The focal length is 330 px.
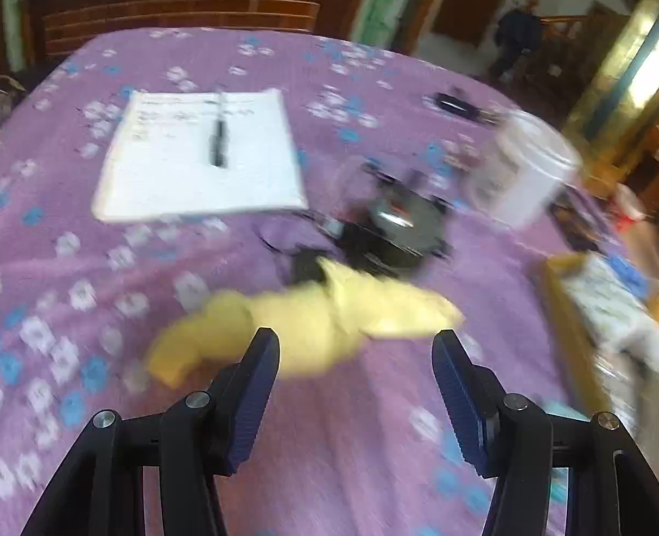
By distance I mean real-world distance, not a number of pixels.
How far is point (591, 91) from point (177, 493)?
8.233 ft

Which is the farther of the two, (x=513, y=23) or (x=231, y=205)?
(x=513, y=23)

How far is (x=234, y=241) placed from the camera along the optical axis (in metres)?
0.235

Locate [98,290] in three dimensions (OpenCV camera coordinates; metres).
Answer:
(-0.153, 0.016, 0.183)

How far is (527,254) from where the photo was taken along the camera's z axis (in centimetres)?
30.2

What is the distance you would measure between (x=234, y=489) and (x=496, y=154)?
1.139 ft

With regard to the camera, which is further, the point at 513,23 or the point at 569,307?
the point at 513,23

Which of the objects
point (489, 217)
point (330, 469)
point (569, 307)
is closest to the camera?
point (330, 469)

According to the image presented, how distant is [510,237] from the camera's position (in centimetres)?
30.1

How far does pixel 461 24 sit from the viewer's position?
3.569 m

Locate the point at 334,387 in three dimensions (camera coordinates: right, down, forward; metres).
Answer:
(0.002, 0.073, 0.196)

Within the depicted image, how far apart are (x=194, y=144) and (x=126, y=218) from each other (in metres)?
0.101

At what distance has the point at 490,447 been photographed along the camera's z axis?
2.55 inches

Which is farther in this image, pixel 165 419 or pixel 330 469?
pixel 330 469

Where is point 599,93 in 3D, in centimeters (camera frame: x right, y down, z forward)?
(170.1, -111.1, 139.2)

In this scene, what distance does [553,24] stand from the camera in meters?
1.952

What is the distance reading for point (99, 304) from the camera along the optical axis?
18.2 cm

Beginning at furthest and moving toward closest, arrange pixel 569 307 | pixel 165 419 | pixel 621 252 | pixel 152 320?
pixel 621 252 → pixel 569 307 → pixel 152 320 → pixel 165 419

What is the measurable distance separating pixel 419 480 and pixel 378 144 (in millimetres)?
322

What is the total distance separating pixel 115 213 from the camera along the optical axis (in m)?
0.221

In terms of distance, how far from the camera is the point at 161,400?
166 millimetres

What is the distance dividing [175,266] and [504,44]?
3.493 meters

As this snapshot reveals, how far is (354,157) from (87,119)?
303mm
